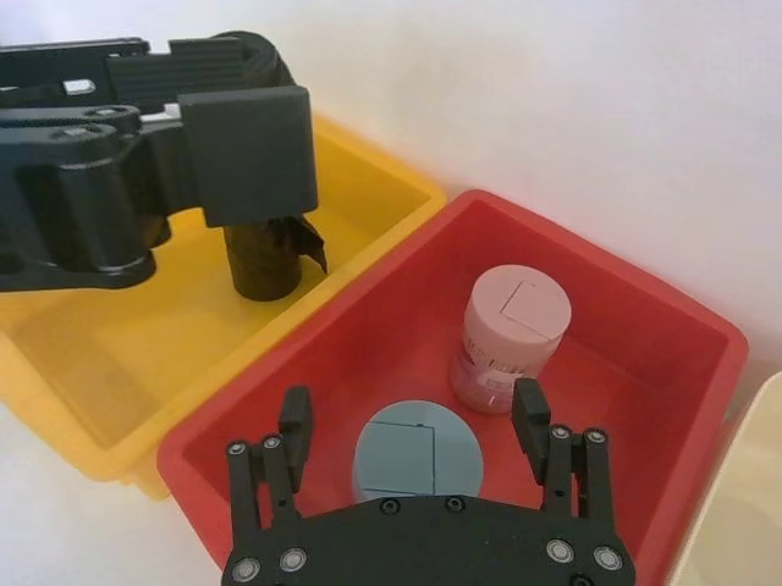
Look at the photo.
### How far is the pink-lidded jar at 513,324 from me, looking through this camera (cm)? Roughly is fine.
around 23 centimeters

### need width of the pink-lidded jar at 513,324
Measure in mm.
around 46 millimeters

